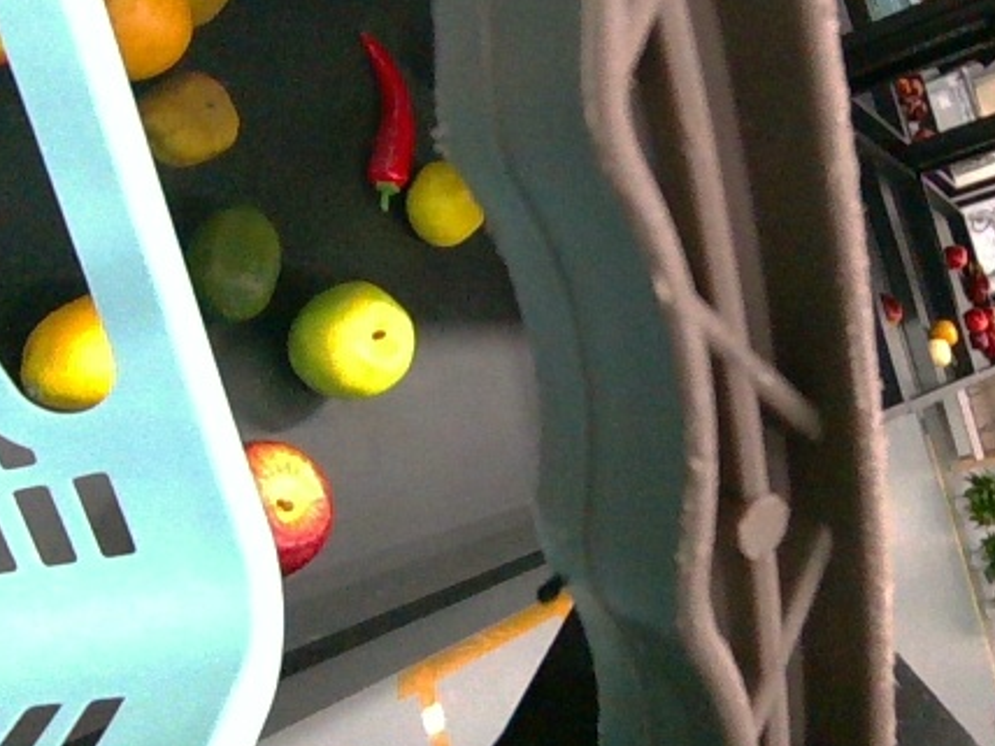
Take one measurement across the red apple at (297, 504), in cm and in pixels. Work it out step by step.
Actual size ~ 6.8 cm
Edge pixels: (279, 443), (314, 556)
Size in the image = sqrt((314 - 279)**2 + (556 - 443)**2) = 118 px
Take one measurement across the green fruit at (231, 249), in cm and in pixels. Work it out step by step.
Actual size ~ 6.5 cm
Edge pixels: (219, 213), (254, 317)
Size in the image = sqrt((254 - 219)**2 + (317 - 213)**2) = 110 px
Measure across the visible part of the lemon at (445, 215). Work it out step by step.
Actual size ~ 6.3 cm
Edge pixels: (419, 175), (463, 241)
Size in the image = sqrt((463 - 419)**2 + (241 - 175)**2) = 79 px
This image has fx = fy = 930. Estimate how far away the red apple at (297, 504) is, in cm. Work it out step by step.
Depth = focal length * actual size / size in the image = 930 * 6.8 / 118 = 53.6 cm
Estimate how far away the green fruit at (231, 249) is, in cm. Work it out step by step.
Depth = focal length * actual size / size in the image = 930 * 6.5 / 110 = 55.0 cm
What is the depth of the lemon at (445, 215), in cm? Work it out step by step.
Depth = focal length * actual size / size in the image = 930 * 6.3 / 79 = 74.2 cm
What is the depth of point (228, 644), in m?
0.229
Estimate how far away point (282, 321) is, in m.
0.620
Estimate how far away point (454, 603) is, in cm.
65.3
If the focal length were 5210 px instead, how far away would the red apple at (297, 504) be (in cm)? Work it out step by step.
Depth = focal length * actual size / size in the image = 5210 * 6.8 / 118 = 300.2 cm
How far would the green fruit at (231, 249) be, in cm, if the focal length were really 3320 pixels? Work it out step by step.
Depth = focal length * actual size / size in the image = 3320 * 6.5 / 110 = 196.2 cm
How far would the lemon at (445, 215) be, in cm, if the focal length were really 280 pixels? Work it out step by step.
Depth = focal length * actual size / size in the image = 280 * 6.3 / 79 = 22.3 cm
